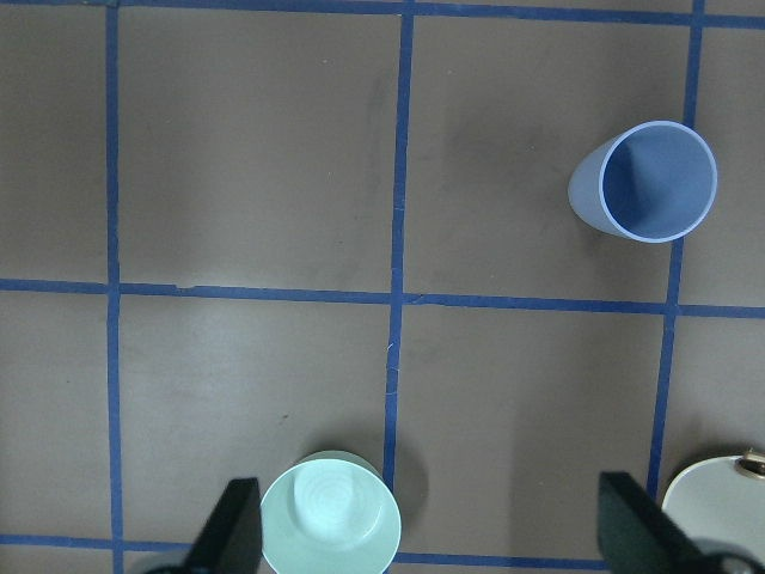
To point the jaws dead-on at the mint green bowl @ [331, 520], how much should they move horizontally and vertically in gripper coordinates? left 6.1cm and down 19.0cm
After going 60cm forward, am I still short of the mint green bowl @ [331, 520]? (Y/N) N
